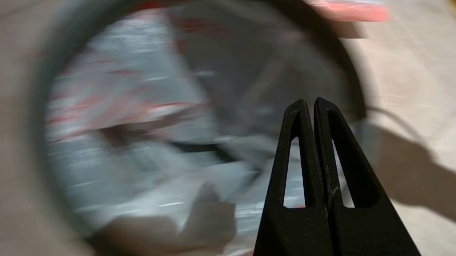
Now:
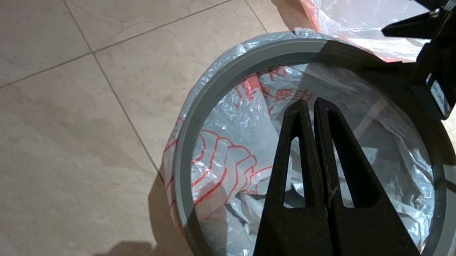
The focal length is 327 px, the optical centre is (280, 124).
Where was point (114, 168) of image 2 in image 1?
hidden
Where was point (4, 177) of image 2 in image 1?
out of view
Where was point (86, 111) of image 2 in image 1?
out of view
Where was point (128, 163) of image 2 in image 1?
hidden
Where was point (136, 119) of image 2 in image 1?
hidden
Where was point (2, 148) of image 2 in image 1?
out of view
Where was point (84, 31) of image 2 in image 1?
out of view
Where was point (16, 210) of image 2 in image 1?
out of view
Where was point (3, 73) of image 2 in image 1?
out of view
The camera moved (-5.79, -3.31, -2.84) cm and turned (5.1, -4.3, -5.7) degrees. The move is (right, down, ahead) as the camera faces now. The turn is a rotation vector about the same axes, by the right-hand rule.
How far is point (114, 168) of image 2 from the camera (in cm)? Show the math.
Match in image 1: hidden, so can't triangulate
Estimated depth: about 54.2 cm
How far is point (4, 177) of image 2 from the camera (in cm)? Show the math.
Match in image 1: out of view, so can't triangulate
Estimated depth: about 51.3 cm
